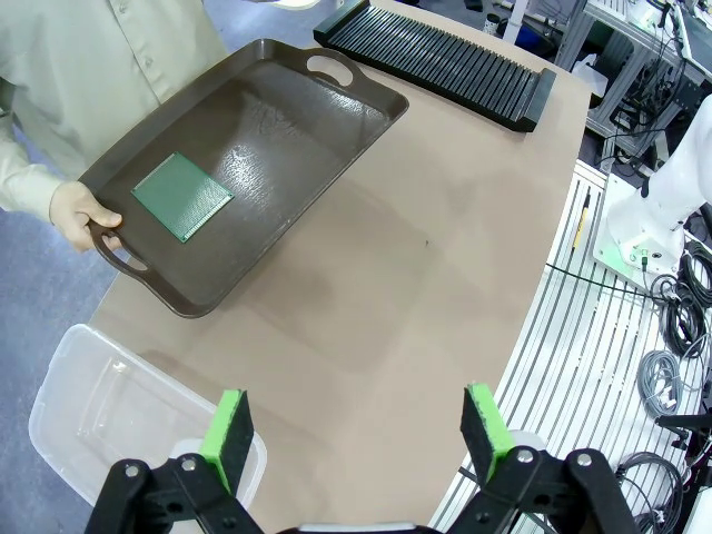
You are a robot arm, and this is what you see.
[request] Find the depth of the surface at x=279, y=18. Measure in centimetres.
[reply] 205.5 centimetres
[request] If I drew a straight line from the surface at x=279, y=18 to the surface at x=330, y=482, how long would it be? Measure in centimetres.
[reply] 243.3 centimetres
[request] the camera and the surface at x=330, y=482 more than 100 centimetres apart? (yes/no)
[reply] no
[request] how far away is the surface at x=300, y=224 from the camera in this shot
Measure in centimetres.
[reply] 60.7 centimetres
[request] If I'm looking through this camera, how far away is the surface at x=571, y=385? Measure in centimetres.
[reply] 65.6 centimetres
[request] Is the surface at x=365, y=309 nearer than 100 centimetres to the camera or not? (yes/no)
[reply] yes
